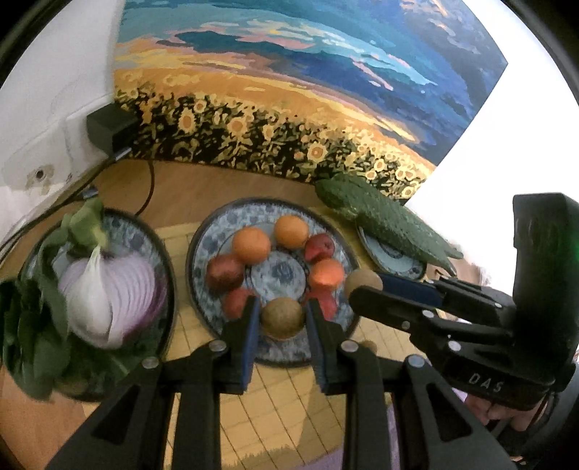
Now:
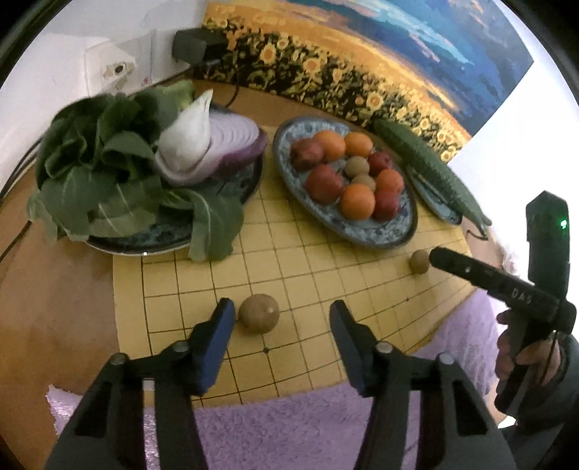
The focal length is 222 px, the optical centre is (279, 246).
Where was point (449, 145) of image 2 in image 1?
[410, 181]
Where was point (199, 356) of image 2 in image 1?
on the gripper
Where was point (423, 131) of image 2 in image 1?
[379, 173]
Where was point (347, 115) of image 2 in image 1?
[287, 173]
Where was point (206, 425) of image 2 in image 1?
out of view
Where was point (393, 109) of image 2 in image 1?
[340, 157]
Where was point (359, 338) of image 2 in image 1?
on the gripper
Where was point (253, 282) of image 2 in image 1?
hidden
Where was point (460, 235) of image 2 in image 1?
hidden
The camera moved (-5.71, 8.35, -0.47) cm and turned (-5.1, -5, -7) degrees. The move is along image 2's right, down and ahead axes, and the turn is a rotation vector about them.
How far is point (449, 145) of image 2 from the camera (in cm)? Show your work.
Same point in image 1: (410, 181)
Lens distortion: too large to triangulate
Depth ≈ 30.3 cm
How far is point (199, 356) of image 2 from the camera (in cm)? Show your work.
Same point in image 1: it moves with the camera, so can't triangulate
Depth ≈ 6.9 cm
